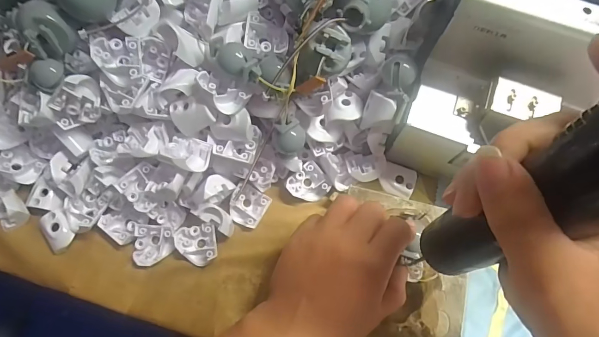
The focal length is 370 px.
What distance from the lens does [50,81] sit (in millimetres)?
267

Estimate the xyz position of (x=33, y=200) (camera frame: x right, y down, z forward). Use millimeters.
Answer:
(-218, 26, 304)

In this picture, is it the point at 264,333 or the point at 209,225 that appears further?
the point at 209,225

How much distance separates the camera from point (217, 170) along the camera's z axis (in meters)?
0.291

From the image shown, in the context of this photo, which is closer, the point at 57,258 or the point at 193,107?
the point at 193,107

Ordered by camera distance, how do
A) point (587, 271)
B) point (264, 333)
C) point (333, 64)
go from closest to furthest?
point (587, 271) → point (264, 333) → point (333, 64)

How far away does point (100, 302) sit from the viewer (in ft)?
0.968

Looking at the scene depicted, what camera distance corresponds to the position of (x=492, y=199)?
136 mm

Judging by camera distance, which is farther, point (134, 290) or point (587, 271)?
point (134, 290)

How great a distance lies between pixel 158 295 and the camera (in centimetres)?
29.6

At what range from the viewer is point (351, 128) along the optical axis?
30.3 centimetres

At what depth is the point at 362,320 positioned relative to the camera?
0.714 ft

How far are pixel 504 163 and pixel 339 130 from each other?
18.5 centimetres

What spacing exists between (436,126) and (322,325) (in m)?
0.154

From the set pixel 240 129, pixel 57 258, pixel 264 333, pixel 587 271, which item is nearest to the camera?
pixel 587 271

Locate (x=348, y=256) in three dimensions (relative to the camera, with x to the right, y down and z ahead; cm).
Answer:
(3.0, 5.3, 22.4)

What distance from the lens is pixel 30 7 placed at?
25.9cm

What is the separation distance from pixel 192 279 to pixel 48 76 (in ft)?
0.607

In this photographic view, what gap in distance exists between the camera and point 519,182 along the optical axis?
13.1 cm

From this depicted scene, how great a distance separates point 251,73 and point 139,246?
0.534 feet

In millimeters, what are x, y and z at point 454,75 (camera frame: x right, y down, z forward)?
(117, -70, 280)

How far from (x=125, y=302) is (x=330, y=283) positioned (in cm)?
17.7
